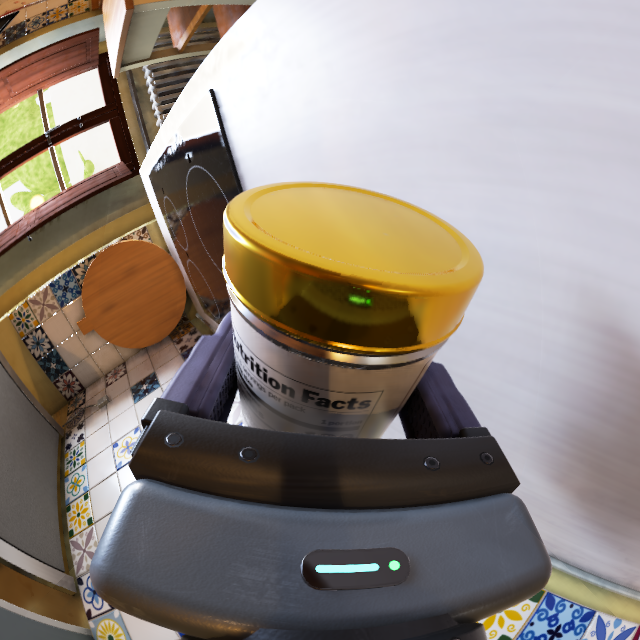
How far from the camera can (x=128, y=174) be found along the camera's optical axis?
2.786 ft

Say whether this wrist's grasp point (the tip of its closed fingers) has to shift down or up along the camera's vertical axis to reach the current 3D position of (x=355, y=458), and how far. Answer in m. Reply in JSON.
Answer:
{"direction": "down", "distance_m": 0.018}

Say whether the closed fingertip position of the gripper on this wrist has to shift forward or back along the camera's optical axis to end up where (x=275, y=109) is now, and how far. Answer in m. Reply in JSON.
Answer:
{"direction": "forward", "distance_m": 0.040}

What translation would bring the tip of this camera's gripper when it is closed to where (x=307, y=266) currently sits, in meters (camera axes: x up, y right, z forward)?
(0.024, -0.003, -0.101)

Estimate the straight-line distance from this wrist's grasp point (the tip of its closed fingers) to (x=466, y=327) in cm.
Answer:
10.4

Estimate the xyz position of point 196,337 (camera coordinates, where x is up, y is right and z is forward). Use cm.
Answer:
(-6.0, -42.3, 90.4)

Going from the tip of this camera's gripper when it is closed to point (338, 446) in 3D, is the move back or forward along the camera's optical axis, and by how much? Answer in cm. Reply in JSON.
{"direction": "back", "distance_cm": 9.1}

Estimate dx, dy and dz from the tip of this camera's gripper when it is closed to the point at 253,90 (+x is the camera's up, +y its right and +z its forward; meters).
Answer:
(0.225, -0.062, 0.042)

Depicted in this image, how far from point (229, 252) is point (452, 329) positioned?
61 millimetres

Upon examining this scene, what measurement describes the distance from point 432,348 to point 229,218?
2.47 inches

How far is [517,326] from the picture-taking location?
0.14 metres

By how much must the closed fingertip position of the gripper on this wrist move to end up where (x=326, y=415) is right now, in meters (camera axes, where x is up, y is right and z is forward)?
(-0.015, 0.001, -0.071)

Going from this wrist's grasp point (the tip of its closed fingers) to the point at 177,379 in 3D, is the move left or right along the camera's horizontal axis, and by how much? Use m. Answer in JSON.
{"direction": "left", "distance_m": 0.049}

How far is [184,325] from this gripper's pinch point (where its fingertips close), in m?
1.00

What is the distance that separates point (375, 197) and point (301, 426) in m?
0.09

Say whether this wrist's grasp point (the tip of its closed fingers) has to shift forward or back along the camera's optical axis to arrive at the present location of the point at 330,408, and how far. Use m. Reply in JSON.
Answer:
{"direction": "back", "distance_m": 0.074}

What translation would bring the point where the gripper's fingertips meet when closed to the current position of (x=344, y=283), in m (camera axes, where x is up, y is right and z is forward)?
(0.020, 0.004, -0.102)

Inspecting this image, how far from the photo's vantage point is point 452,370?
20.8 centimetres

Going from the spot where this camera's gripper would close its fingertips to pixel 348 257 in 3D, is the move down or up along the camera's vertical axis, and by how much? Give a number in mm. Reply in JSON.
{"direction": "up", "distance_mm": 27}

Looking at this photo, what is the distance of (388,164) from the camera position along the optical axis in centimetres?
15.6
